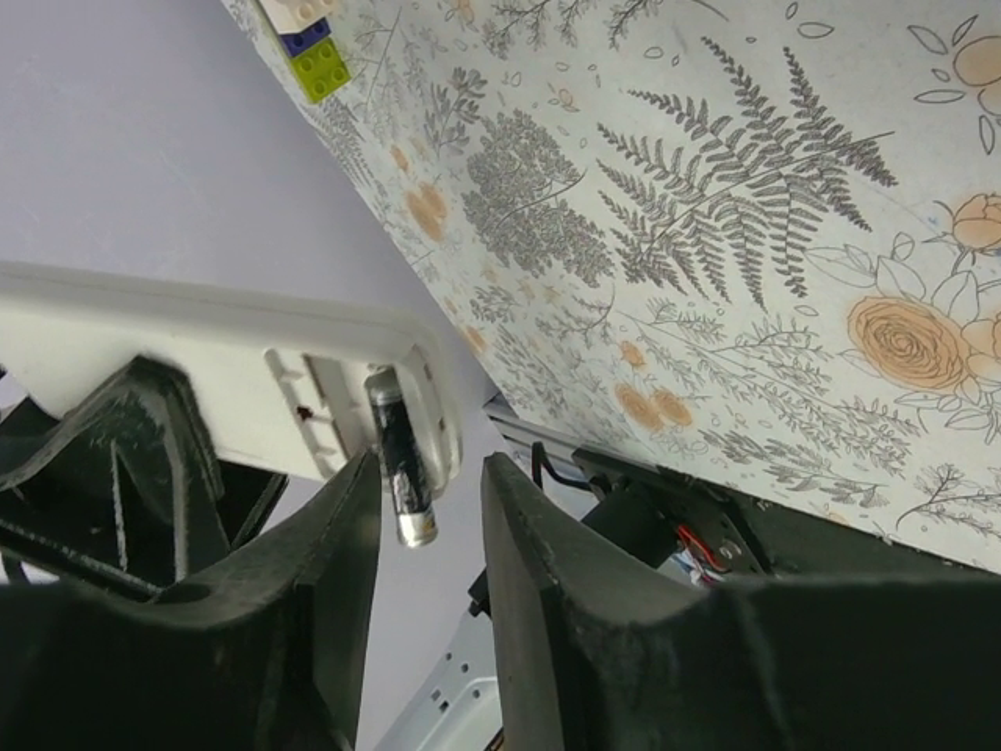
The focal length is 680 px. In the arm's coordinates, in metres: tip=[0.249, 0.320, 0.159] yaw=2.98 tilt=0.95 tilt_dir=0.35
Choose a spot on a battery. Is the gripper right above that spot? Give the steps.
Battery: at (398, 449)
Where the gripper would land: (437, 461)
Error right in the picture ≈ -0.007 m
Error up in the picture ≈ 0.002 m
Picture right, in the arm's axes = (cos(yaw), sin(yaw)) = (cos(2.98), sin(2.98)) = (-0.987, 0.161)
Picture up, in the arm's axes = (-sin(yaw), cos(yaw)) = (-0.161, -0.987)
Move = error right · picture right + error up · picture up = -0.007 · (-0.987, 0.161) + 0.002 · (-0.161, -0.987) = (0.007, -0.003) m
Target = tip + move = (0.249, 0.320) + (0.007, -0.003) = (0.256, 0.317) m
Distance to move = √(0.007² + (-0.003)²) = 0.008 m
Lined up (within 0.02 m)? 0.008 < 0.02, so yes
